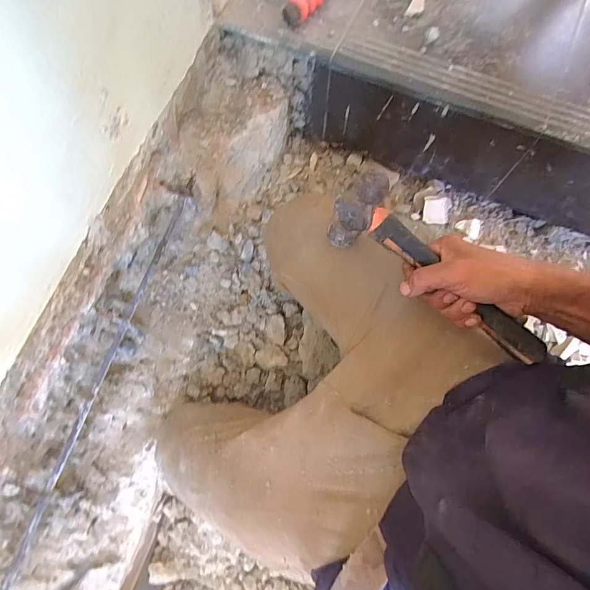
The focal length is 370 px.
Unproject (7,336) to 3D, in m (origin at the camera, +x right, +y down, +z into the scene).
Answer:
(-0.295, 0.043, 0.383)

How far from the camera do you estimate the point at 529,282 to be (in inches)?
13.59

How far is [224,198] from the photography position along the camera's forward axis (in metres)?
0.641

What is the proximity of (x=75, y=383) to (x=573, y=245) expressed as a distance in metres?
0.848

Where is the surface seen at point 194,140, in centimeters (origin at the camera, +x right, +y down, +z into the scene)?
(-15.7, -24.2, 58.3)

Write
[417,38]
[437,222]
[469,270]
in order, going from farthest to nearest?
[437,222] → [417,38] → [469,270]

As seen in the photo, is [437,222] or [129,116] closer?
[129,116]

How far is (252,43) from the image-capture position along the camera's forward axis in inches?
21.94

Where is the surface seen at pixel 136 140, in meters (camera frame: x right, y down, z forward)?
(-0.200, -0.196, 0.474)

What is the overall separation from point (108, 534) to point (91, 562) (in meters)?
0.039

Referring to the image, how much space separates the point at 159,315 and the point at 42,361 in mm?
174

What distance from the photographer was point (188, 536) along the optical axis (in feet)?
2.370

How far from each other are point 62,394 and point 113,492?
174mm

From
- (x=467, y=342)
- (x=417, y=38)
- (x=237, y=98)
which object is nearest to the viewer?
(x=467, y=342)

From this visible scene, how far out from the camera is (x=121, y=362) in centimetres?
59.3

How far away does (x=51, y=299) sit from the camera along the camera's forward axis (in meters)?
0.427

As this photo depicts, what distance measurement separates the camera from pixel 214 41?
0.561 m

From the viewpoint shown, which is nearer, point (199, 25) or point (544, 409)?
point (544, 409)

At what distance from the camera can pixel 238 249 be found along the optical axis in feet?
2.159

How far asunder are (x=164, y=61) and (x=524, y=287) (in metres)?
0.491

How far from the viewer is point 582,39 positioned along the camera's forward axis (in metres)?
0.681

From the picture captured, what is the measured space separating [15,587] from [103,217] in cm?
50.5

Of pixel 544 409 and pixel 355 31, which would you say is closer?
pixel 544 409
